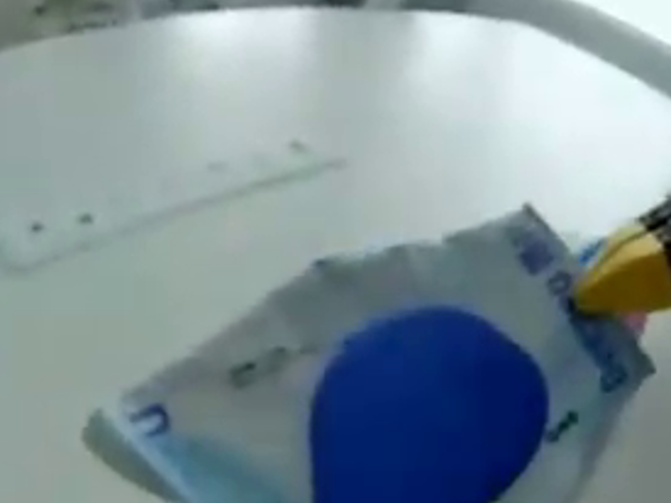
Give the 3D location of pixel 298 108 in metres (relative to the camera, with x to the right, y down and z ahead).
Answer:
(-0.034, -0.150, 0.531)

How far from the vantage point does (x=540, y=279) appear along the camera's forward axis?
217 millimetres

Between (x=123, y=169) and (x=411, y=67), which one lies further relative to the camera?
(x=411, y=67)

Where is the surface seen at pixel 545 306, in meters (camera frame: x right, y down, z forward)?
(0.092, 0.020, 0.213)

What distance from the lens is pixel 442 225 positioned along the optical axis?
0.388 m

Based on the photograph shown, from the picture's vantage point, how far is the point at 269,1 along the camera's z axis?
2.340 m

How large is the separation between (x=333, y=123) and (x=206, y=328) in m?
0.312

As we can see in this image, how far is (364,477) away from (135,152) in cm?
34.6

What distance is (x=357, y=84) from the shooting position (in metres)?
0.639

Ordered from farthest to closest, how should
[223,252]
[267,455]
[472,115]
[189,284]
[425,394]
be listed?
[472,115], [223,252], [189,284], [425,394], [267,455]

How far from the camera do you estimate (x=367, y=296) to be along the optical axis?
18.2cm

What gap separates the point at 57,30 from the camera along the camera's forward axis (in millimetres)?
2392

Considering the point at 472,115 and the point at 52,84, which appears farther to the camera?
the point at 472,115

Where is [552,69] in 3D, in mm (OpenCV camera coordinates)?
(525, -440, 1103)

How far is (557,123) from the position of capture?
28.05 inches

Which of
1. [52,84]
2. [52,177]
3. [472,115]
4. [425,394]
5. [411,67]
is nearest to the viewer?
[425,394]

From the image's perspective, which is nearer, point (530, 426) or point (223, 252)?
point (530, 426)

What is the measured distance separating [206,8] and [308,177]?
7.799 feet

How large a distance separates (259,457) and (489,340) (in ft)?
0.336

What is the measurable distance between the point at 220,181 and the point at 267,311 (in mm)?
242

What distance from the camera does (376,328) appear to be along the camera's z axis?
17.7cm

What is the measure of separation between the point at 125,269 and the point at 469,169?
1.094 feet

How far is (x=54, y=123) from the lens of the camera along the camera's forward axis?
0.440 m
